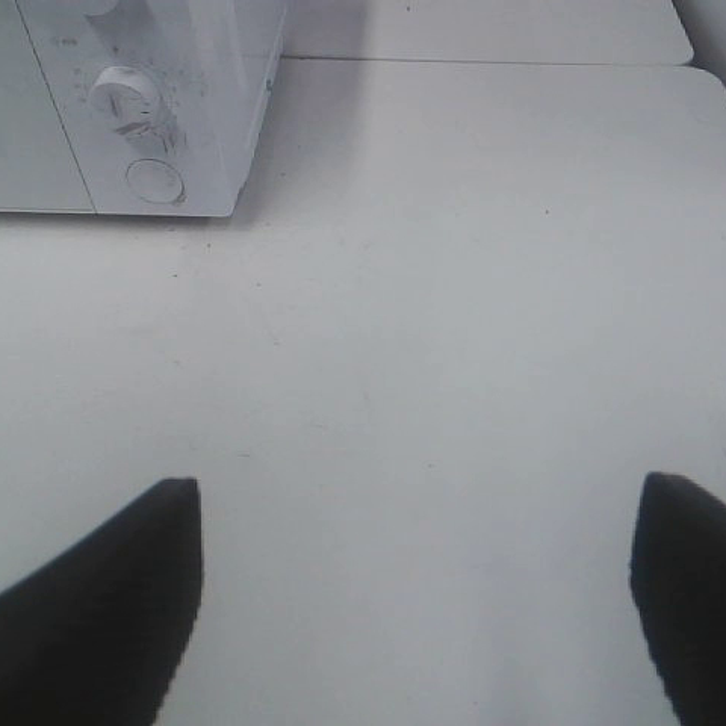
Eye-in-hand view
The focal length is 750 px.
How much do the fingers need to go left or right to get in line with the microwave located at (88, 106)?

Looks like 188 mm to the left.

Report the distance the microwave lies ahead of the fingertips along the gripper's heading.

373 mm more.

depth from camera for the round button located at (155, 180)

That's 493 mm.

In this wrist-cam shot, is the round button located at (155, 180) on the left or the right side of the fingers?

Looks like left.

